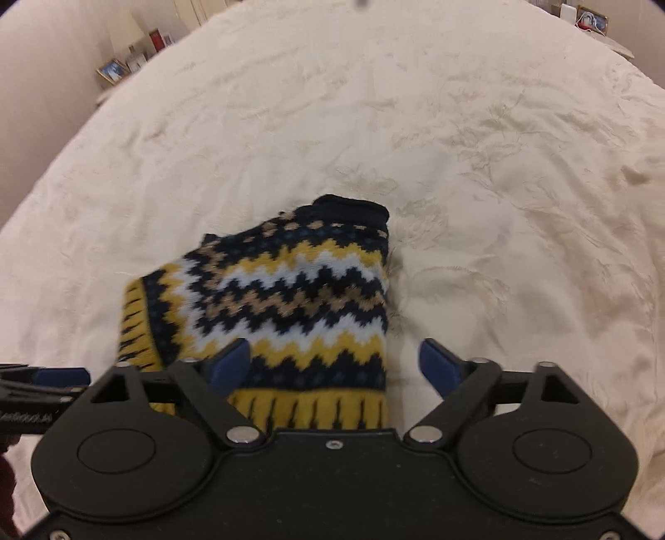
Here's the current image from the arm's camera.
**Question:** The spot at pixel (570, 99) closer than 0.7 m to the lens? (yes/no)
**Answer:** Yes.

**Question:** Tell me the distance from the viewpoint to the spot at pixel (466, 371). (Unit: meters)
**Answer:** About 0.092 m.

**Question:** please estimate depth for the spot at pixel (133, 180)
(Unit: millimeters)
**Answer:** About 365 mm.

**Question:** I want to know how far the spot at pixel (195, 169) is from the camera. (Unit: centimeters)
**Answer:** About 34.8 cm.

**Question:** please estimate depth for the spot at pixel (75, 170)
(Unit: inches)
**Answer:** About 16.7 in.

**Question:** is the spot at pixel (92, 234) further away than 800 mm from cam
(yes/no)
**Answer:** No.

